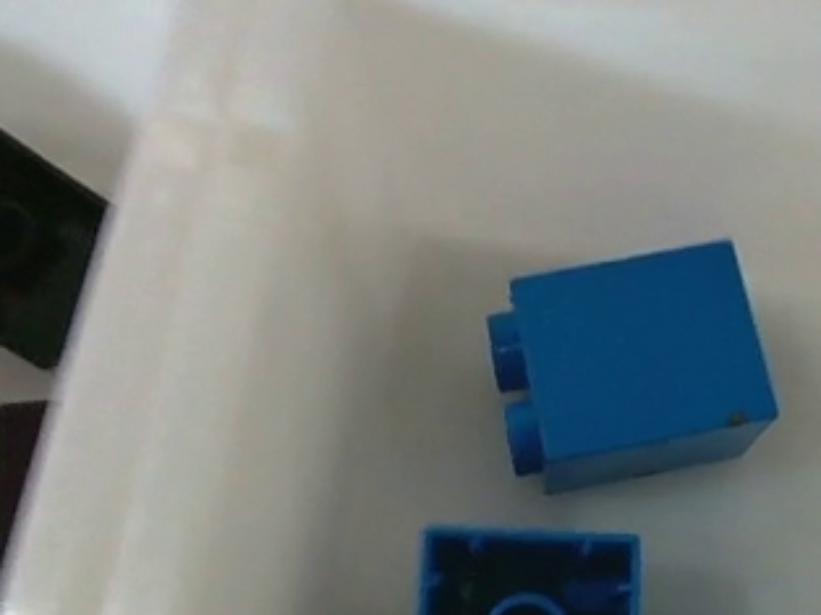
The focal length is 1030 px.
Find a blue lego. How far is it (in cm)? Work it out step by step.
Position in the image: (634, 357)
Opposite edges: (503, 391), (760, 341)
Span in pixels = sqrt((760 - 503)^2 + (391 - 341)^2) = 262 px
Real span: about 4.6 cm
Distance = focal length * real span / span in pixels = 1030 * 4.6 / 262 = 18.1 cm
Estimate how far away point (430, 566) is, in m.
0.145
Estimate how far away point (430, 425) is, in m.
0.196
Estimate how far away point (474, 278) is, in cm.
20.3
